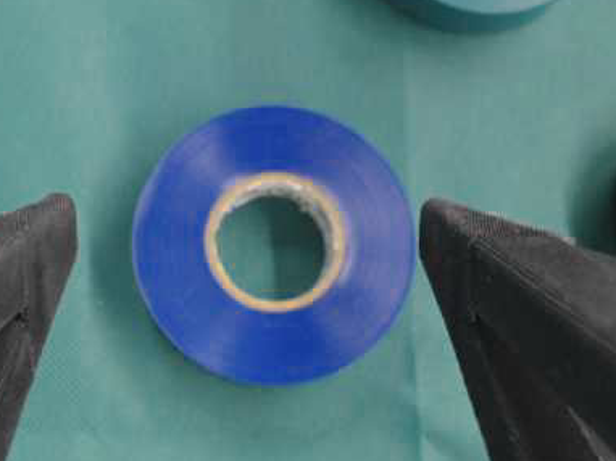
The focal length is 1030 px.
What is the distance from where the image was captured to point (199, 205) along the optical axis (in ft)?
0.869

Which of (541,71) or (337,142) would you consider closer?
(337,142)

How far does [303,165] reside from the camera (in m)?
0.271

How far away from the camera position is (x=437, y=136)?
29.7 centimetres

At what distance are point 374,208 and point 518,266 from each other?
0.481ft

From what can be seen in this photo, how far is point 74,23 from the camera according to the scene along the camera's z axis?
0.288m

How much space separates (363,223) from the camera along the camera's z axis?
0.887 feet

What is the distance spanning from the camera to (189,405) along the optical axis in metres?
0.274

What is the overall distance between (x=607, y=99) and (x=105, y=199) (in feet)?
0.486

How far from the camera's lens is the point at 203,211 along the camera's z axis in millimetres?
265

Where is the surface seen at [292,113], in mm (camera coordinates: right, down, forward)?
(-4, -31, 272)

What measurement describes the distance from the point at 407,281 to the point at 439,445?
47mm

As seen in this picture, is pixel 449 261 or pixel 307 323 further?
pixel 307 323

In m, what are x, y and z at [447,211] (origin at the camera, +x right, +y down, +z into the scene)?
(0.021, -0.003, 0.155)

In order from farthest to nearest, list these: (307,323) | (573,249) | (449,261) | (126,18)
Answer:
(126,18) > (307,323) > (449,261) > (573,249)

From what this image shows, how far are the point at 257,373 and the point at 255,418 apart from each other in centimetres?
2.1

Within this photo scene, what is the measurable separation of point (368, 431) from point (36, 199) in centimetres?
11.0

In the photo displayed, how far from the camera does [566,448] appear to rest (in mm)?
132

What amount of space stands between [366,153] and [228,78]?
4.8 cm

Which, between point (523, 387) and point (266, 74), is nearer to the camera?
point (523, 387)

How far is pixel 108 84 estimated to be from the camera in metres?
0.286

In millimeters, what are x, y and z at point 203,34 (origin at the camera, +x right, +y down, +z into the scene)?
(-30, -57, 293)

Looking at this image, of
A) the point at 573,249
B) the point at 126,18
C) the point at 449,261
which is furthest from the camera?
the point at 126,18
